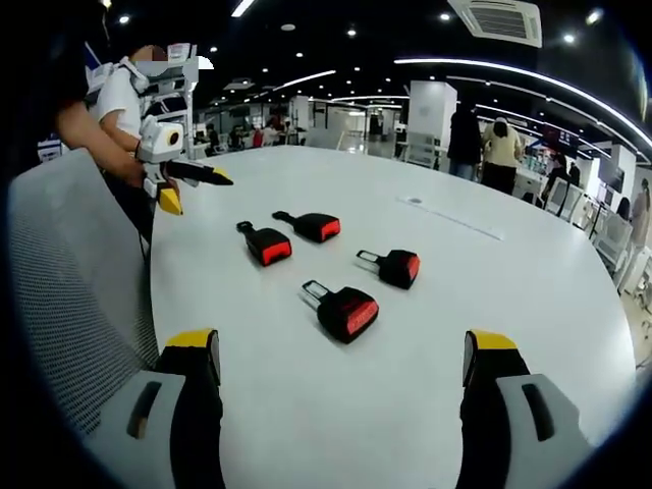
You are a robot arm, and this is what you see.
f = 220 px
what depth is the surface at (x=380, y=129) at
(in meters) 5.455 m
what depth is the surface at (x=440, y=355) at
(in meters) 0.185 m
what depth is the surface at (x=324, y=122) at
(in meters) 6.042 m
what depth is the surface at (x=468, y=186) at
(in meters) 0.970 m
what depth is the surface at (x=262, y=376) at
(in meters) 0.162 m
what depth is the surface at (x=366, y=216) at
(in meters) 0.499 m
